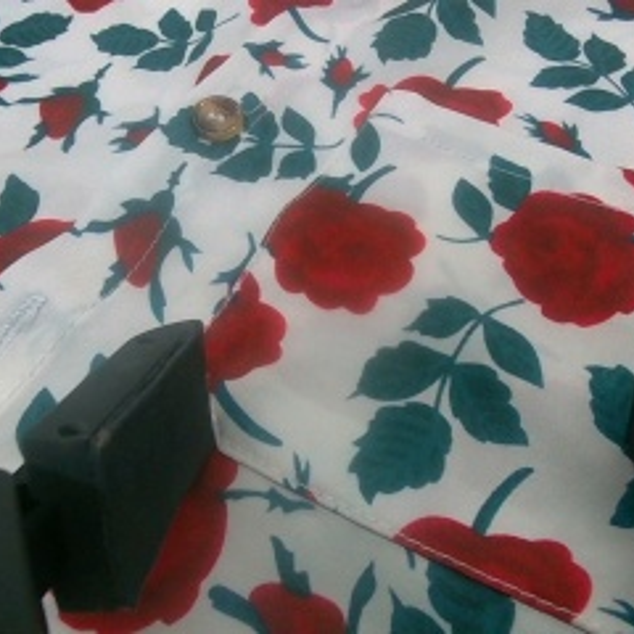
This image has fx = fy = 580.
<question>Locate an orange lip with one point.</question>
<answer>Orange lip not found</answer>
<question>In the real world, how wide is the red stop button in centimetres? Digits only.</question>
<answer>Can't see any red stop button</answer>
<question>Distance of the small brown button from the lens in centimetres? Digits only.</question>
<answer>14.4</answer>
